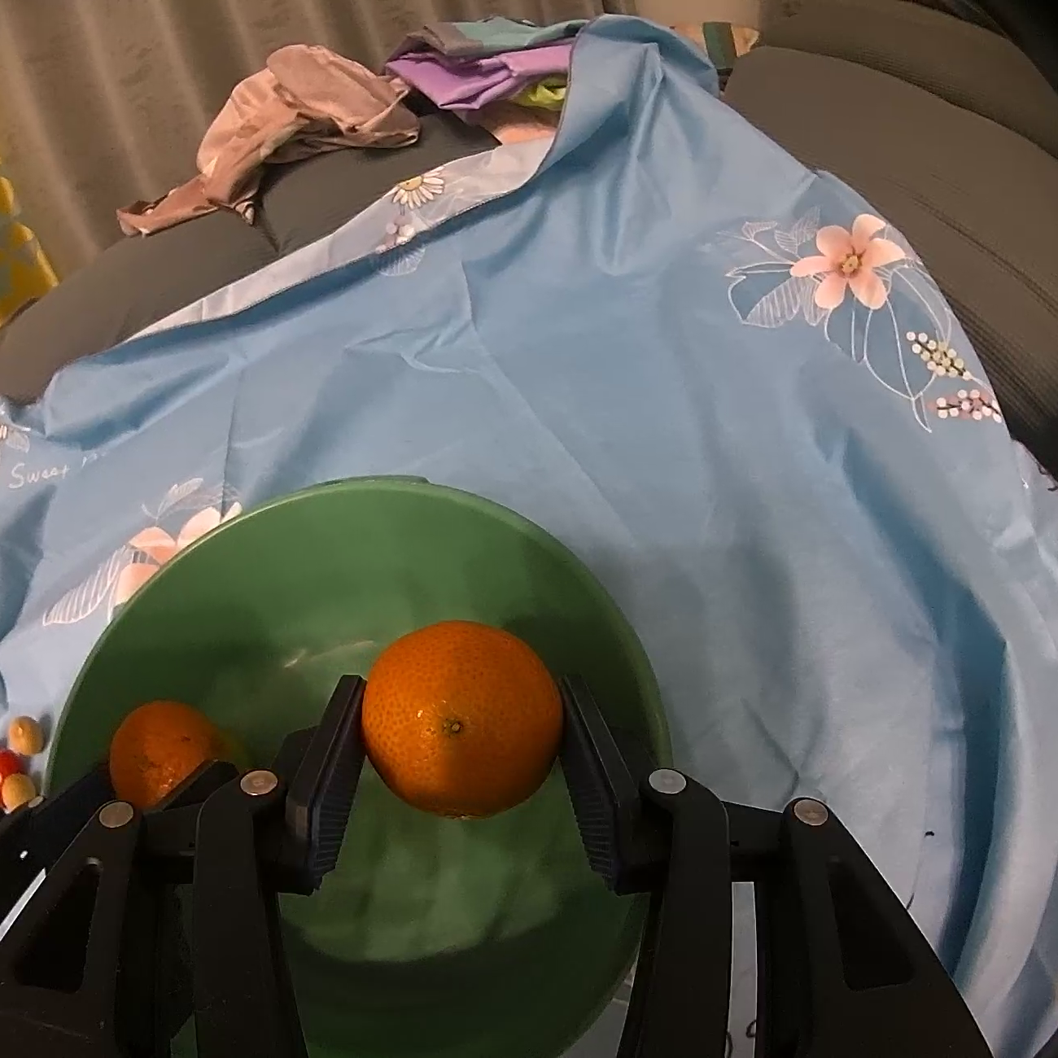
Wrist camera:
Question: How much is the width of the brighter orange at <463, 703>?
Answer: 1.6in

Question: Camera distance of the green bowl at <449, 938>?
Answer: 5.4in

